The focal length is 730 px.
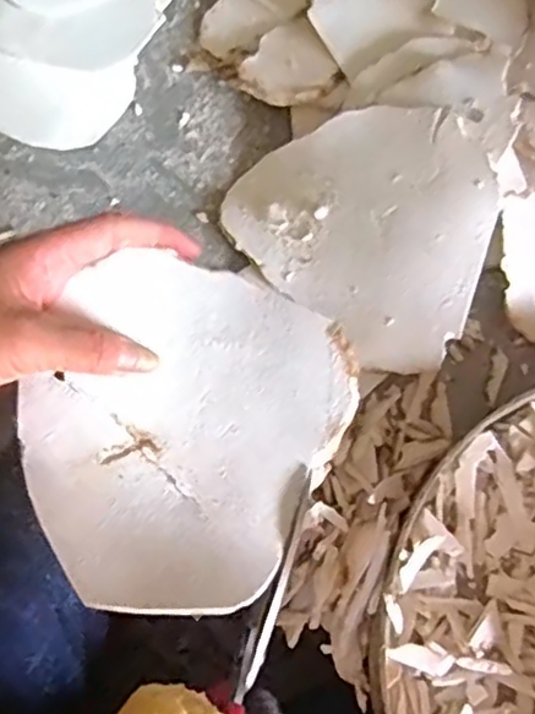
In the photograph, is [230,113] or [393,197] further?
[230,113]

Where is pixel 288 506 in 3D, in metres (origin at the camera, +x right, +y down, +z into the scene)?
(0.009, 0.064, 0.313)

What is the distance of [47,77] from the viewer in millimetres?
497

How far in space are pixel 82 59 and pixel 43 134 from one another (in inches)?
2.25

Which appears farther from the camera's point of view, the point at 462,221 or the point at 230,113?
the point at 230,113

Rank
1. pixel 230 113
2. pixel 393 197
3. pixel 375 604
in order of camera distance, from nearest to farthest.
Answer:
pixel 375 604, pixel 393 197, pixel 230 113

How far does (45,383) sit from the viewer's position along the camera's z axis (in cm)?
32.9

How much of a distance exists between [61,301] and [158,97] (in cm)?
24.5

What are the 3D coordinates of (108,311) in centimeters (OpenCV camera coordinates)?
(-7.3, -2.1, 33.5)

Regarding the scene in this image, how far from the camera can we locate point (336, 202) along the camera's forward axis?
0.46 meters

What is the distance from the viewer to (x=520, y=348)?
0.45m

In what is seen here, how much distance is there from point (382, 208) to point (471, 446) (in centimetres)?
15.3

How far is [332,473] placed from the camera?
0.40 meters

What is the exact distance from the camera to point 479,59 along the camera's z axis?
1.500 feet

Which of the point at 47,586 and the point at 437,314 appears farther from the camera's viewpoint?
the point at 47,586

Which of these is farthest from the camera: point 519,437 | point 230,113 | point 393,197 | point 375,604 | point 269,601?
point 230,113

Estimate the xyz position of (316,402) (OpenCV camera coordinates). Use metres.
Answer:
(0.021, 0.020, 0.319)

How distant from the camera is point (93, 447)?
32.0cm

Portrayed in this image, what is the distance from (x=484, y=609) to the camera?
1.207ft

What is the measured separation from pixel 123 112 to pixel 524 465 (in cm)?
34.8

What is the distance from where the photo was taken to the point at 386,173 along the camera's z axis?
0.45 metres

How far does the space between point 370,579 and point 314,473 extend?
0.09 metres

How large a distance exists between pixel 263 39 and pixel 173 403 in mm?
312
